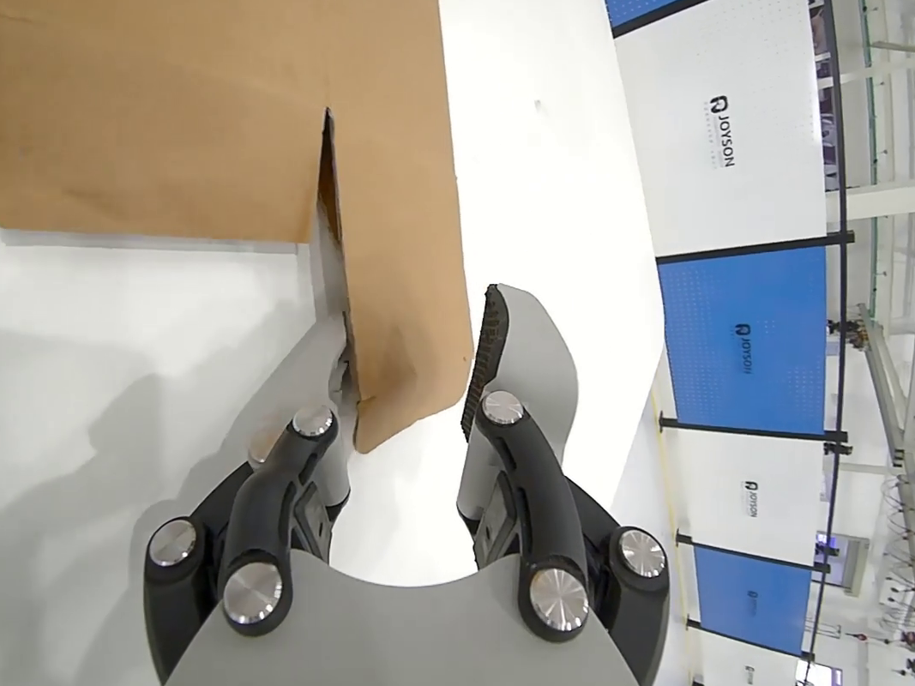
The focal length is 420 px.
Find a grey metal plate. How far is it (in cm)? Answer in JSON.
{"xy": [394, 682], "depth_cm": 5.0}
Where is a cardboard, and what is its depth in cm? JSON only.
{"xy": [149, 43], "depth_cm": 8.8}
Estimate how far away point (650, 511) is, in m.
2.98
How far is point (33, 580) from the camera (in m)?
0.08
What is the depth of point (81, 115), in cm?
8.1
